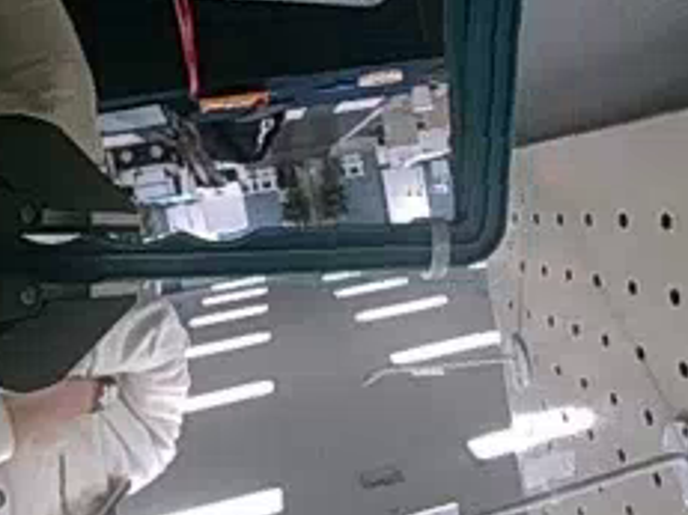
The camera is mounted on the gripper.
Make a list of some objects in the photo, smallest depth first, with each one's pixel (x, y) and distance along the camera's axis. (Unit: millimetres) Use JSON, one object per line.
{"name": "metal pegboard hook", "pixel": [513, 355], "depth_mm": 424}
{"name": "fluorescent ceiling light", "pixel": [528, 433], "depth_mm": 431}
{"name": "fluorescent ceiling light", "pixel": [257, 388], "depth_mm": 4188}
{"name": "fluorescent ceiling light", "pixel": [248, 340], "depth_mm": 4818}

